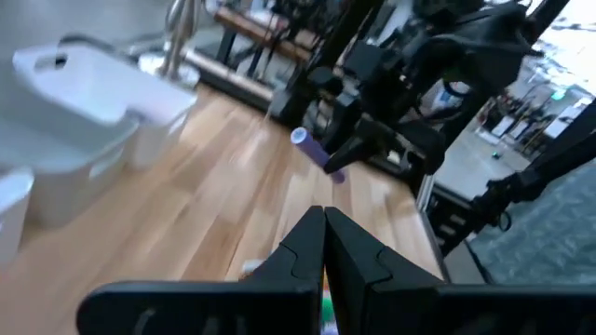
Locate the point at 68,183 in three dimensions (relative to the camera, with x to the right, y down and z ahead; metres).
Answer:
(-0.218, 0.013, 0.281)

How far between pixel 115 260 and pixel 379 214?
1.560ft

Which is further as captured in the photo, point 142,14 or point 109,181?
point 142,14

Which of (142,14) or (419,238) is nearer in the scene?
(419,238)

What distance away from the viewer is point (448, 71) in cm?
30.9

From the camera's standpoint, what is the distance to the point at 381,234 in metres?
0.567

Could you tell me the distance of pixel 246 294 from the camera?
0.113 ft

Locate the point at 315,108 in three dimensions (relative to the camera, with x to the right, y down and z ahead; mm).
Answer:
(40, -163, 796)

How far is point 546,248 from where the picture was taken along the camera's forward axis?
211.0 cm

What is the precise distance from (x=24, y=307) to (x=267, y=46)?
1723mm

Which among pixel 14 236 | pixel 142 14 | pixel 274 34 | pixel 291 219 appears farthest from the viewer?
pixel 142 14

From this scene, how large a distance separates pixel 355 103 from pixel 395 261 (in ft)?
0.973

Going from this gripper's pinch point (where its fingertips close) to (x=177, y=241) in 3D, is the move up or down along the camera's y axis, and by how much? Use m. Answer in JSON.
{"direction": "down", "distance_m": 0.066}

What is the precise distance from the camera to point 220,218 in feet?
1.373

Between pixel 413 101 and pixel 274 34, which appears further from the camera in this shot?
pixel 274 34

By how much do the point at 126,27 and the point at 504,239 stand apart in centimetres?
410.1

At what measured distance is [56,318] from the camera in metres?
0.247

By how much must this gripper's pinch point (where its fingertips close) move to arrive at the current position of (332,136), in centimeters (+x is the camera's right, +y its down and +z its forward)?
(2.8, -5.8, 23.8)

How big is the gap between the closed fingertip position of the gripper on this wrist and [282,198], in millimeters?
412

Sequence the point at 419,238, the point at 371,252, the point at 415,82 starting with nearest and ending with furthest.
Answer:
1. the point at 371,252
2. the point at 415,82
3. the point at 419,238

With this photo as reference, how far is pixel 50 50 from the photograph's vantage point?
41.7 cm

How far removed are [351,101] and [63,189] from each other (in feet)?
0.995

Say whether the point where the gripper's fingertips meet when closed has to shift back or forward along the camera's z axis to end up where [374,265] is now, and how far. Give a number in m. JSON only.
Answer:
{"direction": "back", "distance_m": 0.045}

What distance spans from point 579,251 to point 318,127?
2.174 meters

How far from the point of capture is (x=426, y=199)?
73.2 cm

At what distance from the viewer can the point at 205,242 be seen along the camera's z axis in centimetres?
37.5

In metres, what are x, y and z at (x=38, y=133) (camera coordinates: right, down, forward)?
(-0.339, -0.048, 0.387)
